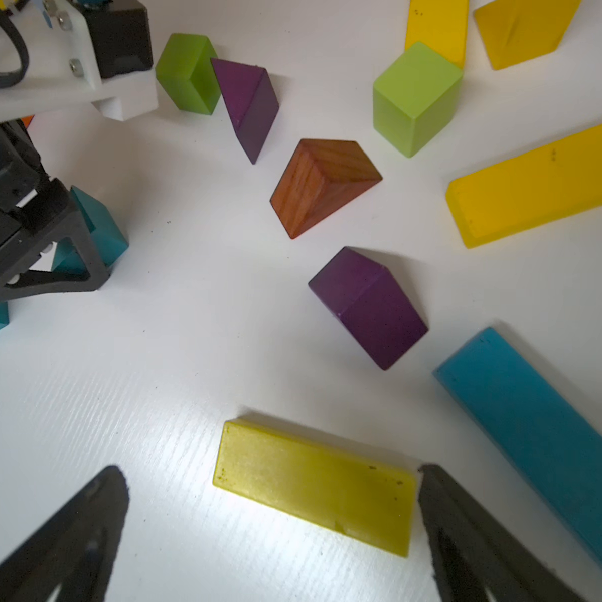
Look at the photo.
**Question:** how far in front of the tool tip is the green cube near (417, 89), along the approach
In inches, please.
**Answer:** Around 5 inches

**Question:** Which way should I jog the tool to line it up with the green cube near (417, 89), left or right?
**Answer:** Right

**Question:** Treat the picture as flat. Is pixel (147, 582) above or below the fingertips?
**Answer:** Below

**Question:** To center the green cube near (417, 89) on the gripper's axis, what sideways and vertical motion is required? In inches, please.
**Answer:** 3 inches right / 4 inches up

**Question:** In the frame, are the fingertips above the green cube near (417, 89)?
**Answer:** No

